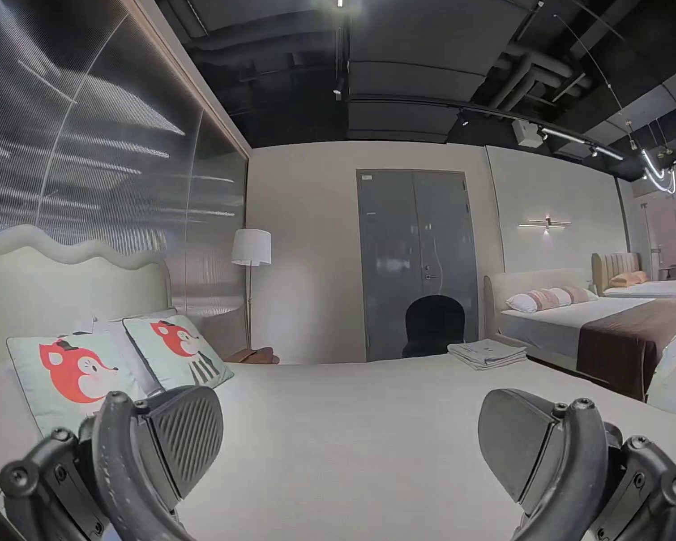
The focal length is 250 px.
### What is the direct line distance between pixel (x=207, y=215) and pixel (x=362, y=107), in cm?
192.8cm.

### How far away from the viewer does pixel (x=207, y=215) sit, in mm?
2072mm.

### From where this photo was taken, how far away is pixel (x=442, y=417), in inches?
24.9in.

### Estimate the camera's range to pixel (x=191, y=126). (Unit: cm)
167.3cm.

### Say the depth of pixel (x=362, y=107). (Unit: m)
2.387m.

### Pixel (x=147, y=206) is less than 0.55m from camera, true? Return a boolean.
False

